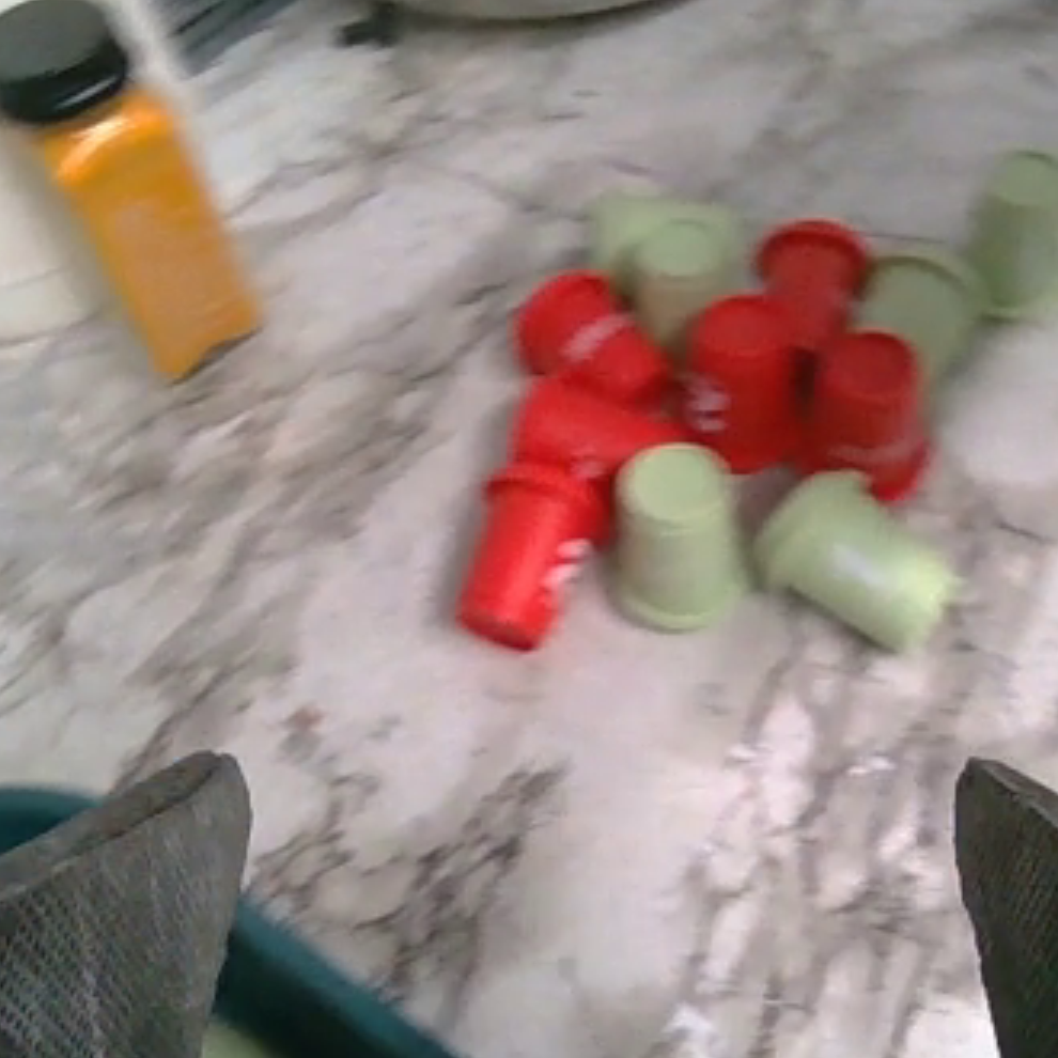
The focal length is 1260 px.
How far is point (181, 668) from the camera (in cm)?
34.2
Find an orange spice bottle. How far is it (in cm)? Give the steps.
Pixel: (49, 59)
Edges: (72, 208), (184, 138)
Size in the image = √((184 - 72)² + (208 - 138)²) = 132 px
True size ≈ 3.7 cm
Depth = focal length · true size / size in the image = 1260 · 3.7 / 132 = 35.3 cm
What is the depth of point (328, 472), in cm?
37.7
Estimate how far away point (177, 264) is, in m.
0.38
